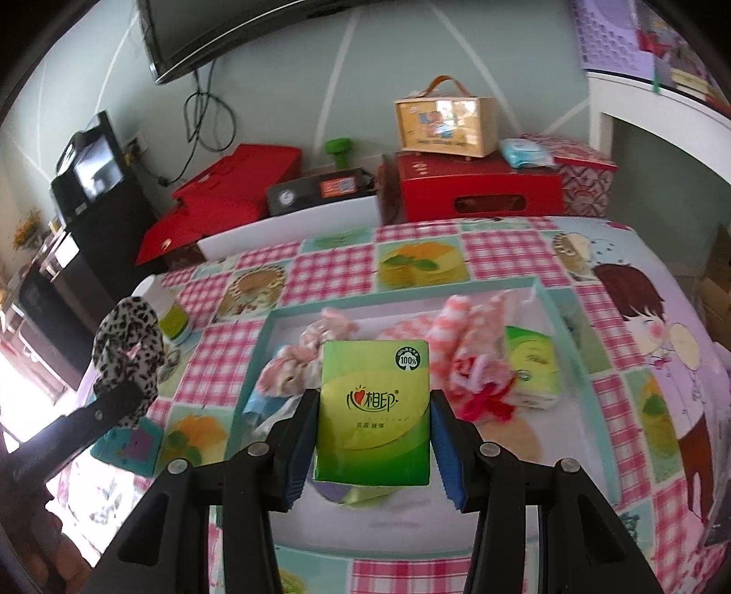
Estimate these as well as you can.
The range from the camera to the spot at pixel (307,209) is 18.4 inches.
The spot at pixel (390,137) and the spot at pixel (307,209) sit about 13.9 inches from each other.
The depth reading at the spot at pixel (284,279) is 15.3 inches.
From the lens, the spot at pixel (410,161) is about 21.3 inches away.
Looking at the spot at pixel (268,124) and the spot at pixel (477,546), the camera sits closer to the spot at pixel (477,546).
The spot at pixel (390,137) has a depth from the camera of 24.1 inches.
